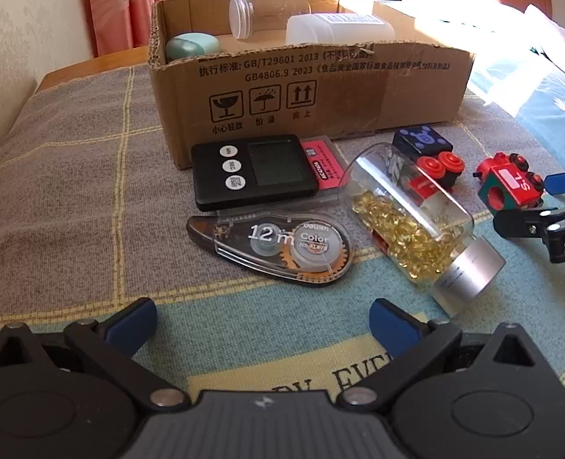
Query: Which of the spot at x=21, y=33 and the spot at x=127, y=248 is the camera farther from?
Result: the spot at x=21, y=33
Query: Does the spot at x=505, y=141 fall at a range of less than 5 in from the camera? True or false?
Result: false
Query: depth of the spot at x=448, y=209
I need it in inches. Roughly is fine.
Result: roughly 6 in
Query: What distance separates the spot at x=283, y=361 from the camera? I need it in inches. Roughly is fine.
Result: roughly 6 in
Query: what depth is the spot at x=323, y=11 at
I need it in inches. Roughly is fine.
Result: roughly 15 in
